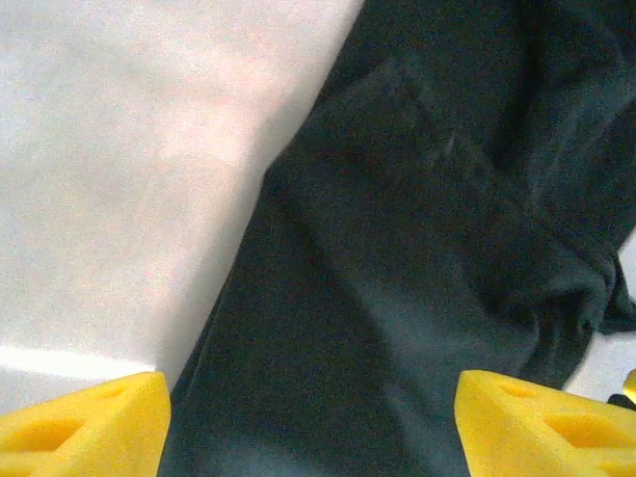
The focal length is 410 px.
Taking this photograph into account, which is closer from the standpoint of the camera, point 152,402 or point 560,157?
point 152,402

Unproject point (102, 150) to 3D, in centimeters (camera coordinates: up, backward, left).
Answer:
(2.6, -11.8, 6.4)

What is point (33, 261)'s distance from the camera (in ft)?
0.389

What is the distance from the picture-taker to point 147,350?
14.3cm

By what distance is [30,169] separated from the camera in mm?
111

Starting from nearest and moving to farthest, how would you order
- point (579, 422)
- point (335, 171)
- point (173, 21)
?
point (579, 422)
point (173, 21)
point (335, 171)

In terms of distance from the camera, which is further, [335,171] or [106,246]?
[335,171]

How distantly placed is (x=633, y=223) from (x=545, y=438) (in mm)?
261

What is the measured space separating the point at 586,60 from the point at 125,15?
0.626 ft

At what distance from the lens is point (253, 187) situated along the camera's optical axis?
0.470 ft

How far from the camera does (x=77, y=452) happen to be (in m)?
0.059

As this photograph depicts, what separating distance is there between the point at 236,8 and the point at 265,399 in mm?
144

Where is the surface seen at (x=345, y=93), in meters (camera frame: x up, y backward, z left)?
(0.052, -0.147, -0.010)

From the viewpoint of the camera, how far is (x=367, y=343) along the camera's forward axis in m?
0.184

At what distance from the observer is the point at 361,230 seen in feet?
0.542

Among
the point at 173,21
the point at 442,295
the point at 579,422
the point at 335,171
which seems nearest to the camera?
the point at 579,422

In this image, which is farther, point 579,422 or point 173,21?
point 173,21

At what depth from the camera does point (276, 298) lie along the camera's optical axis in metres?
0.158

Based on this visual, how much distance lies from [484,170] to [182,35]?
0.448 feet

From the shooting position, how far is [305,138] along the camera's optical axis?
0.143 metres

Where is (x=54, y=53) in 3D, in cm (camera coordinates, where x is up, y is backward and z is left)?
(4.9, -10.6, 7.0)

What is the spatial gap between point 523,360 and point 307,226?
171mm

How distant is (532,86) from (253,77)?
134 millimetres
